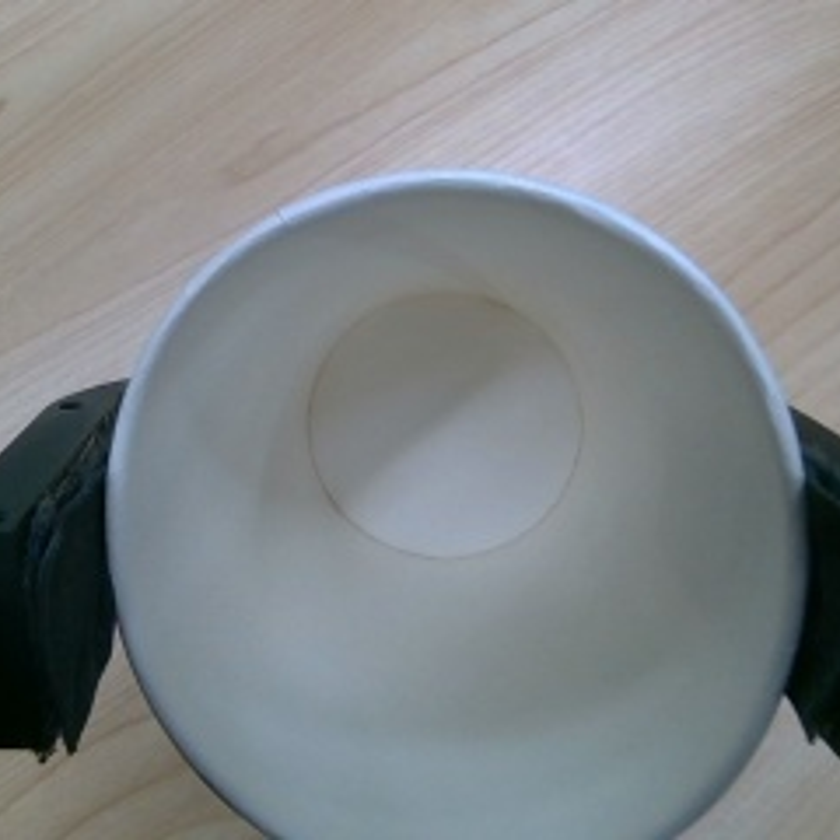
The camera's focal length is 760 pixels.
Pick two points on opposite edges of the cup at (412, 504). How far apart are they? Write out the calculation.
Actual size ≈ 7.2 cm
Edges: (110, 504), (796, 504)
Size in pixels = 796 - 110 = 686 px
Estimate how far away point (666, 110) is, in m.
0.198
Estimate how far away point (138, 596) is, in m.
0.081
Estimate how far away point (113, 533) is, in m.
0.081
